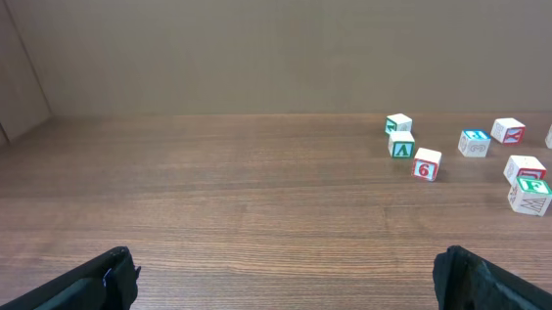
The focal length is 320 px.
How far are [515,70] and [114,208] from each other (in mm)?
678

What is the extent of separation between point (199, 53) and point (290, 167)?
0.289 meters

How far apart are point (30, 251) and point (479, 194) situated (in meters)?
0.511

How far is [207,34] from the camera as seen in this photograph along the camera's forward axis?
1.851ft

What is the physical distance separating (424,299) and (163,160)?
1.272 ft

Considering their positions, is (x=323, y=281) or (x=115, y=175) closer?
(x=323, y=281)

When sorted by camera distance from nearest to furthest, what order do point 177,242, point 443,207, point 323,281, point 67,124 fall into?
point 323,281 < point 177,242 < point 443,207 < point 67,124

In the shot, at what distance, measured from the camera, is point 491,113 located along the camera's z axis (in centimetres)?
57.6

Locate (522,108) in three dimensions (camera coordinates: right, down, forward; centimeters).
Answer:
(46.8, -8.9, 57.5)

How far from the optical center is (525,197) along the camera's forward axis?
0.335 metres

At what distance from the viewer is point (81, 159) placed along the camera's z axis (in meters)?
0.505

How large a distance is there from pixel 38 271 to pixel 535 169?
1.828ft

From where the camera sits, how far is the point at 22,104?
0.608 metres

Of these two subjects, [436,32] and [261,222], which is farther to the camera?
[436,32]

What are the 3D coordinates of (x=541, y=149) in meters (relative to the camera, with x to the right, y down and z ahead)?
(0.406, -0.009, 0.461)

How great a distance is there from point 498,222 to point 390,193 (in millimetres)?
119

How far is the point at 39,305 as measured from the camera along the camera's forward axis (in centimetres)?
6.4

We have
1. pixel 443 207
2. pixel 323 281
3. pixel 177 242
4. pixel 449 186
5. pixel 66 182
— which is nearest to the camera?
pixel 323 281

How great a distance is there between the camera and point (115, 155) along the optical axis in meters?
0.512

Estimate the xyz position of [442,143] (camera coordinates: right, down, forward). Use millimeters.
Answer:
(266, -19, 491)

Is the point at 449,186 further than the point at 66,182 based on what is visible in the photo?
No

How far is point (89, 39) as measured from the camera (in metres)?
0.590

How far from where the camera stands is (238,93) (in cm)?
61.4
